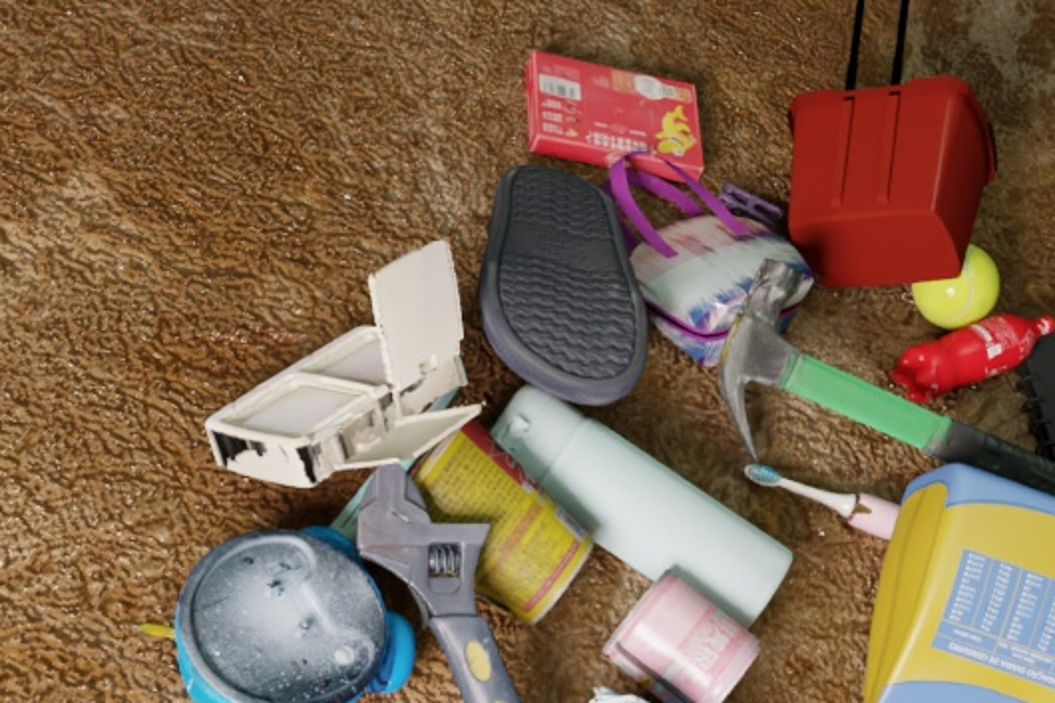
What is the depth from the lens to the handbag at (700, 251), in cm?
131.6
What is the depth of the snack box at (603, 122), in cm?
137.7
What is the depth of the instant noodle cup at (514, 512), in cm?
110.7
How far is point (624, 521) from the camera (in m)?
1.131
